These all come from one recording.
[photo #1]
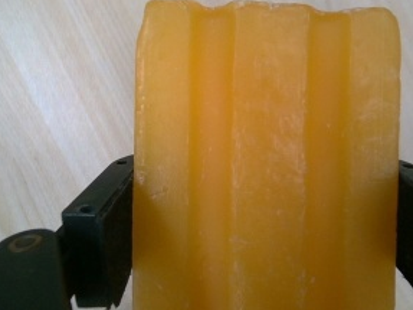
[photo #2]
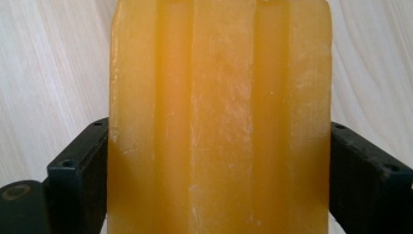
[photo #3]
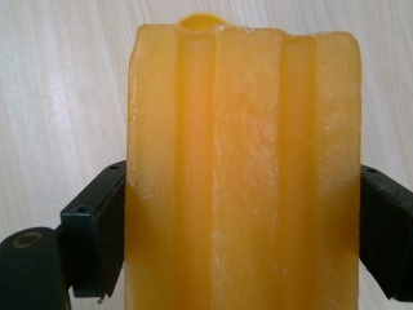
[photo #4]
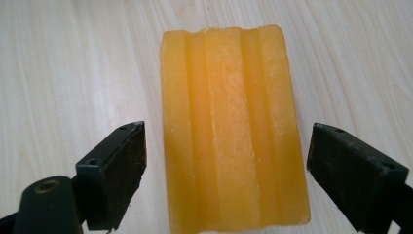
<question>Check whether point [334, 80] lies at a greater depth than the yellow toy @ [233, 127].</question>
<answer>yes</answer>
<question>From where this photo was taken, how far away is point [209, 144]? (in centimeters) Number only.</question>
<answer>11.0</answer>
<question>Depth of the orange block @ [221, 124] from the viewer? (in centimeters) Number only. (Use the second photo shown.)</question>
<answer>7.6</answer>
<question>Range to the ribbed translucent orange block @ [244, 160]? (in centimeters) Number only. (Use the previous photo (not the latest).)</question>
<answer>7.6</answer>
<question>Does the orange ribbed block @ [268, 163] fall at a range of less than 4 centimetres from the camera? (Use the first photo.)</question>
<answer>no</answer>
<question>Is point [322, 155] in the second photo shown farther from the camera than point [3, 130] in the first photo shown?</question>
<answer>no</answer>
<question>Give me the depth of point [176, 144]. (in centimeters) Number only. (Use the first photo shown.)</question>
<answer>7.6</answer>
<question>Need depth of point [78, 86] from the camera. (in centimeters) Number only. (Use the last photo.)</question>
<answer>20.1</answer>
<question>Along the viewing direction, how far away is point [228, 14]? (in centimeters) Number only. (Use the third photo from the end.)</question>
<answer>7.7</answer>
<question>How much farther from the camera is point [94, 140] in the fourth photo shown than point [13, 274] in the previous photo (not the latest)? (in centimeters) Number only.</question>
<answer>14.1</answer>
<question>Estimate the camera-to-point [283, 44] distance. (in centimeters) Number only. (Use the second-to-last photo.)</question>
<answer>7.8</answer>
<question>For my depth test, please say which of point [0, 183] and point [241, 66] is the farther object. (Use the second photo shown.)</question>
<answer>point [0, 183]</answer>
